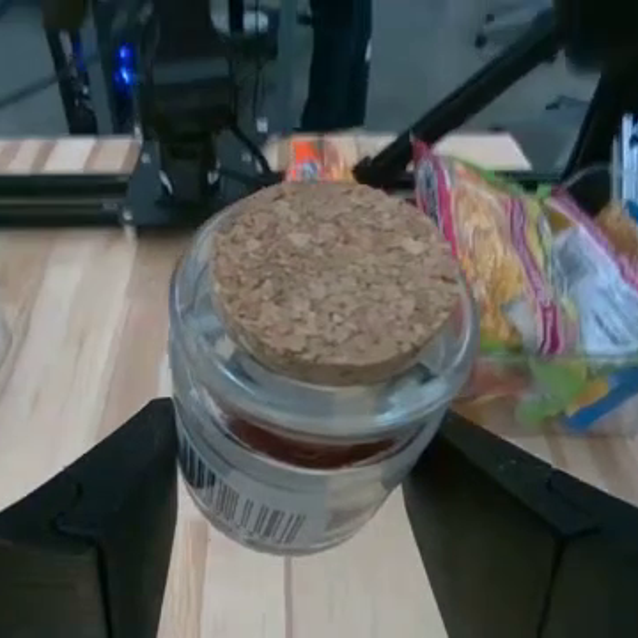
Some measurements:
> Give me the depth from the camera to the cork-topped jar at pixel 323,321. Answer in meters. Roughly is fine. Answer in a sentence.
Relative to the camera, the cork-topped jar at pixel 323,321 sits at a depth of 0.06 m.
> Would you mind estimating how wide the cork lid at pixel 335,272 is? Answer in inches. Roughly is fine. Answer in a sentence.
The span of the cork lid at pixel 335,272 from edge to edge is 1 in.
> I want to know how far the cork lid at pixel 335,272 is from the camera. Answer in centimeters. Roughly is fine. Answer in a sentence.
The cork lid at pixel 335,272 is at a depth of 7 cm.
